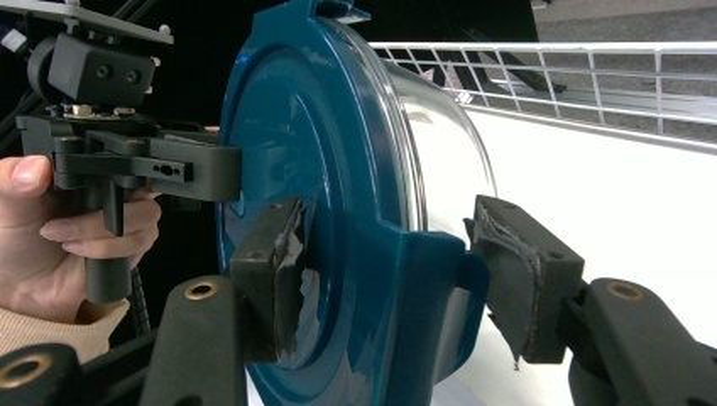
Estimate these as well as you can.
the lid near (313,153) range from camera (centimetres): 10.0
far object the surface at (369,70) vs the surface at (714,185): surface at (714,185)
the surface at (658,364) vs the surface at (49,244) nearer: surface at (658,364)
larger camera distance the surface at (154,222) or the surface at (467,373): surface at (467,373)
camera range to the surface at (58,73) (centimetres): 18.1
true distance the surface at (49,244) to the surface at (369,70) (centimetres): 22.5
